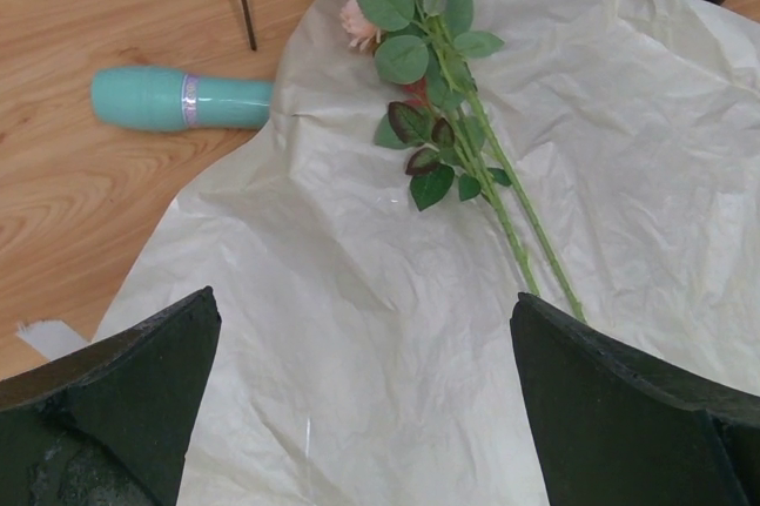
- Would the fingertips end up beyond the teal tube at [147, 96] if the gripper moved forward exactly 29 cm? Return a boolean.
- True
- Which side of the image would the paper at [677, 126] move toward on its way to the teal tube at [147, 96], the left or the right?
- Left.
